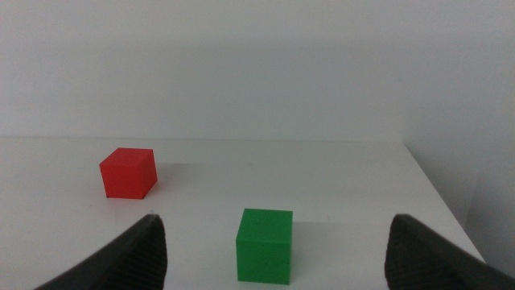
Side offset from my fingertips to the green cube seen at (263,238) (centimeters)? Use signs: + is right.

-0.2

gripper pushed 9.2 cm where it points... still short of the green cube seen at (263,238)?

Yes

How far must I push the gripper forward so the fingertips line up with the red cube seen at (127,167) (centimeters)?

32.4

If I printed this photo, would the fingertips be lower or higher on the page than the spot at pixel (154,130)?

Lower

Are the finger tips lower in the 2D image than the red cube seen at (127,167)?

Yes

